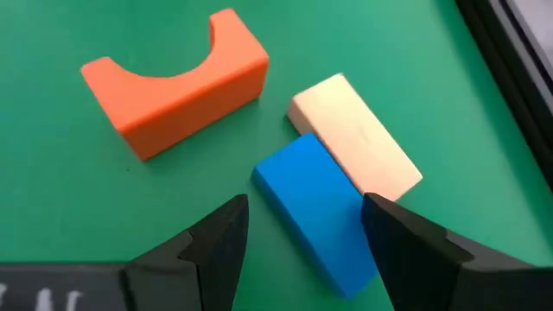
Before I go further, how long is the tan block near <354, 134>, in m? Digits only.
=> 0.059
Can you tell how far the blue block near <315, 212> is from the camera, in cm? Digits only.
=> 10.6
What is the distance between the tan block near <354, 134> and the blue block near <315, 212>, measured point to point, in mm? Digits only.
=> 38
